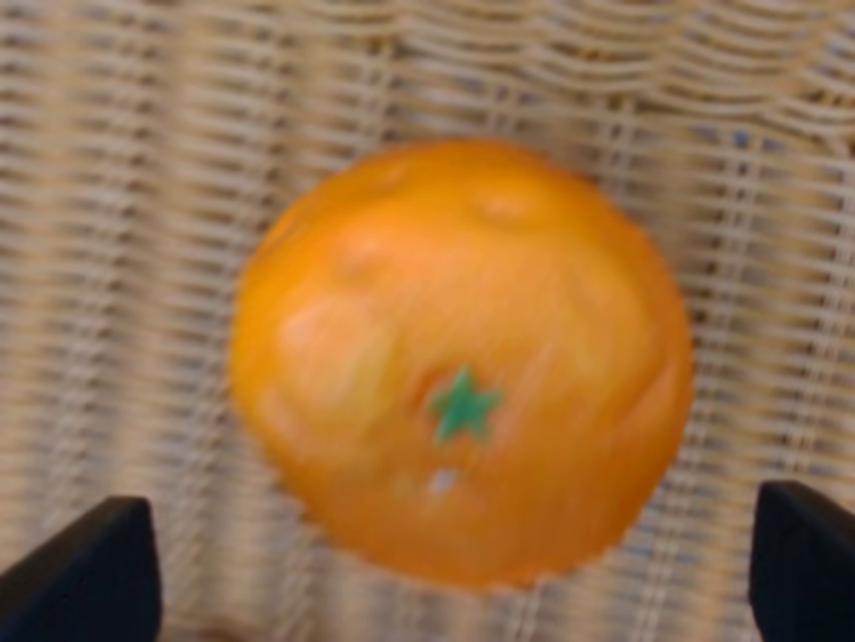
What lateral offset separates the light tan basket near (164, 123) from the gripper's fingertips?
Answer: left 5.9 centimeters
Find the gripper-frame vertical offset from the pointing axis to the light tan basket.
Answer: up 4.8 centimeters
How far is the light tan basket in front of your fingers, counting only the direction they point?
Answer: 7.4 centimeters
